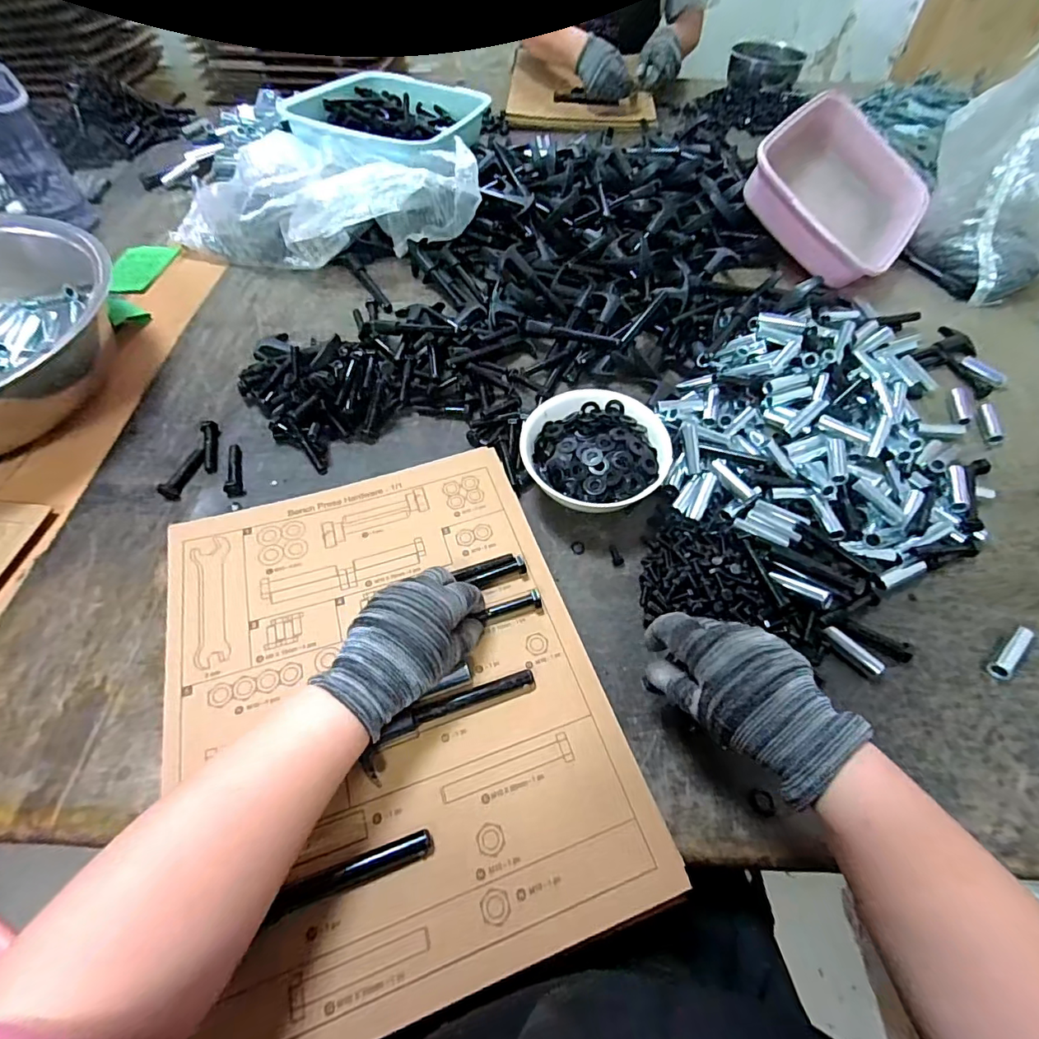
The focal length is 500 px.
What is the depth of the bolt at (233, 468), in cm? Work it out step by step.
Endpoints: (230, 445), (235, 499)
Physical size ≈ 5.4 cm
Size in pixels = √((235 − 230)² + (499 − 445)²) = 54 px
Depth = focal length × physical size / size in pixels = 500 × 5.4 / 54 = 50.0 cm
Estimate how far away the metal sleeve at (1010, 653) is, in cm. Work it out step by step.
Endpoints: (1030, 629), (993, 678)
Physical size ≈ 5.0 cm
Size in pixels = √((1030 − 993)² + (678 − 629)²) = 61 px
Depth = focal length × physical size / size in pixels = 500 × 5.0 / 61 = 41.0 cm
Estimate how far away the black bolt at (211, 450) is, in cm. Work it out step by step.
Endpoints: (209, 420), (214, 473)
Physical size ≈ 5.5 cm
Size in pixels = √((214 − 209)² + (473 − 420)²) = 53 px
Depth = focal length × physical size / size in pixels = 500 × 5.5 / 53 = 51.9 cm
